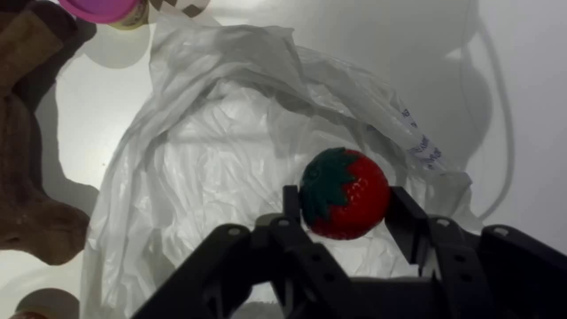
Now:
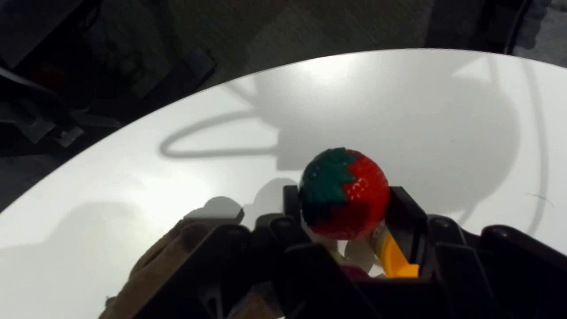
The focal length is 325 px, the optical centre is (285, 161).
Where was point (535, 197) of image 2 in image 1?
out of view
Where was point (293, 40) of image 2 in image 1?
out of view
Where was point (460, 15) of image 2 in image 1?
out of view
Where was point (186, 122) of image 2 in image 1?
out of view
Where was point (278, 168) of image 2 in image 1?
out of view
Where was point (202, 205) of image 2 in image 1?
out of view
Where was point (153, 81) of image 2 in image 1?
out of view
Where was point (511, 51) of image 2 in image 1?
out of view
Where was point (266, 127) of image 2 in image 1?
out of view
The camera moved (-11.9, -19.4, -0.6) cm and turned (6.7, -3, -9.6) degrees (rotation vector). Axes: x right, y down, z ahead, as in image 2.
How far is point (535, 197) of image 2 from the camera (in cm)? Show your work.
Match in image 1: out of view, so can't triangulate
Depth ~ 28.2 cm
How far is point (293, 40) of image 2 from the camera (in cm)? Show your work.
Match in image 1: out of view, so can't triangulate
Depth ~ 98.3 cm
